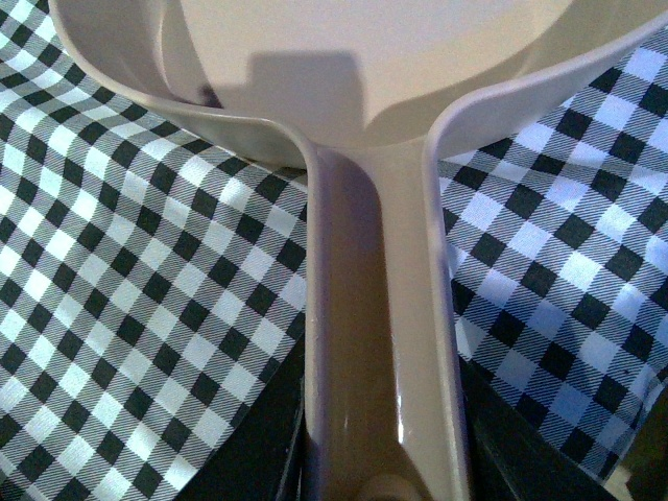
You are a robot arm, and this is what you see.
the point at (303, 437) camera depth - 7.2 cm
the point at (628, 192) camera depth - 14.1 cm
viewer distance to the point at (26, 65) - 20.1 cm
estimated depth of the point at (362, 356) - 8.7 cm
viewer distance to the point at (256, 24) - 17.5 cm
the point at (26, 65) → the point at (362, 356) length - 22.4 cm
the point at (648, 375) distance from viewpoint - 14.1 cm
